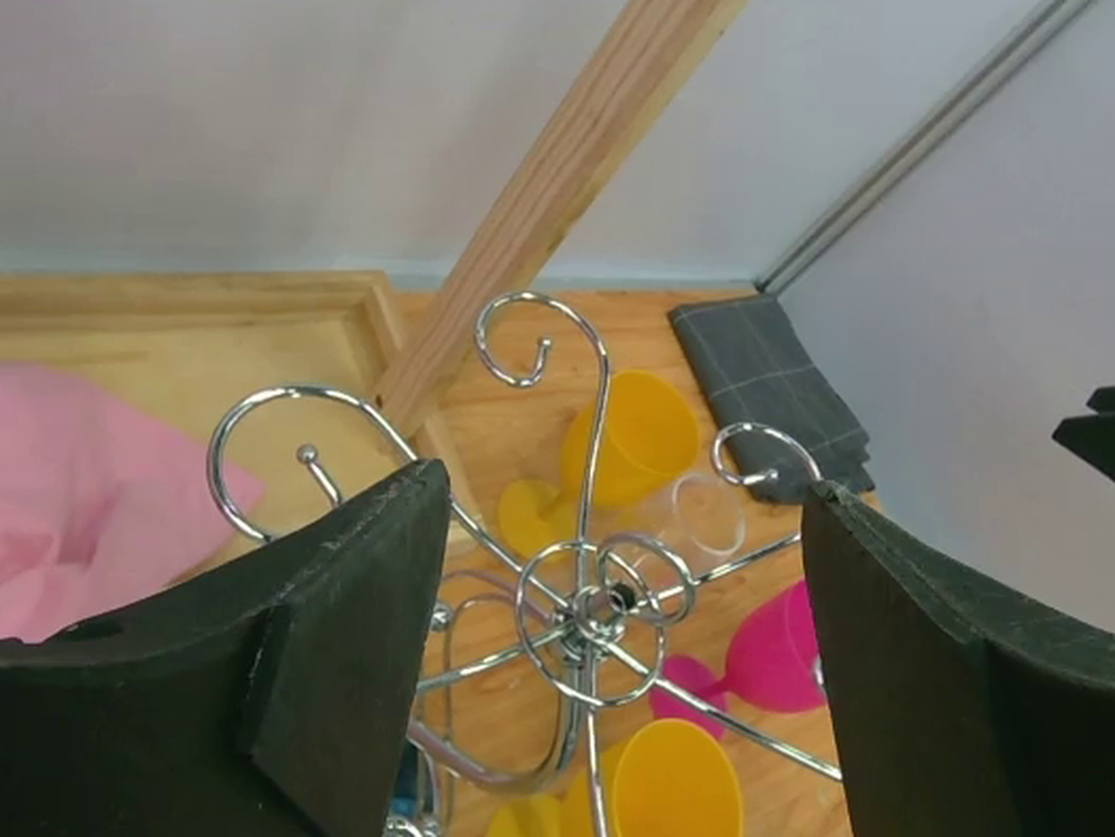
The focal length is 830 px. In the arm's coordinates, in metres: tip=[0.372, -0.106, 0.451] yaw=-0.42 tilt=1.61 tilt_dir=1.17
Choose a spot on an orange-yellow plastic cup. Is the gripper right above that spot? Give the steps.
Orange-yellow plastic cup: pixel (676, 801)
Spot straight below the gripper: below the picture
Offset right in the picture: about 0.215 m
Offset up in the picture: about 0.056 m
Picture right, in the arm's axes = (cos(yaw), sin(yaw)) = (cos(-0.42), sin(-0.42)) = (0.913, -0.408)
Picture up, in the arm's axes = (-sin(yaw), cos(yaw)) = (0.408, 0.913)
Move = offset right * picture right + offset up * picture up = 0.215 * (0.913, -0.408) + 0.056 * (0.408, 0.913) = (0.219, -0.037) m
Target = tip + move = (0.372, -0.106) + (0.219, -0.037) = (0.591, -0.143) m
Length of the move = sqrt(0.219^2 + (-0.037)^2) = 0.222 m
Lined up (within 0.02 m)? 0.222 >= 0.02, so no
